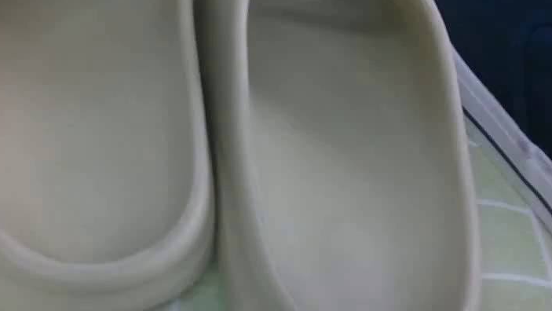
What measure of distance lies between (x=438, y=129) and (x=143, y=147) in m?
0.112

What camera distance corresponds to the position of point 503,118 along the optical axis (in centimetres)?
32.0

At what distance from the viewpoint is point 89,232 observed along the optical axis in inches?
9.05

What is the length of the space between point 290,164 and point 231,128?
0.125ft

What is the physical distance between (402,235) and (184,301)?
8.1cm

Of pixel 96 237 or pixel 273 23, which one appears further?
pixel 273 23

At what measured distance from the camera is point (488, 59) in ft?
1.082

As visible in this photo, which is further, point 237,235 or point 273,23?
point 273,23

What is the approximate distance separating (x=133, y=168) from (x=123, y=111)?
0.028 m

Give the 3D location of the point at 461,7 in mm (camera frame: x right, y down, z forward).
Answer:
(89, -71, 347)

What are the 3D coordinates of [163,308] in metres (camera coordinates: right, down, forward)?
(-0.038, 0.052, 0.239)

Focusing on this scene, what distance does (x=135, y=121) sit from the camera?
0.864 ft

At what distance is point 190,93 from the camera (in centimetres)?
25.2

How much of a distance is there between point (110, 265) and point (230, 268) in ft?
0.132

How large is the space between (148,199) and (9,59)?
0.276 ft

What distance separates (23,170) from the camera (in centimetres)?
24.3

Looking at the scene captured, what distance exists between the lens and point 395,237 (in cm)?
25.4

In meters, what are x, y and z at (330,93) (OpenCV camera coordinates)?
(0.023, -0.026, 0.300)

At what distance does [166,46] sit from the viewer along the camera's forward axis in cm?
27.9

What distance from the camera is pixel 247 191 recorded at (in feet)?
0.734
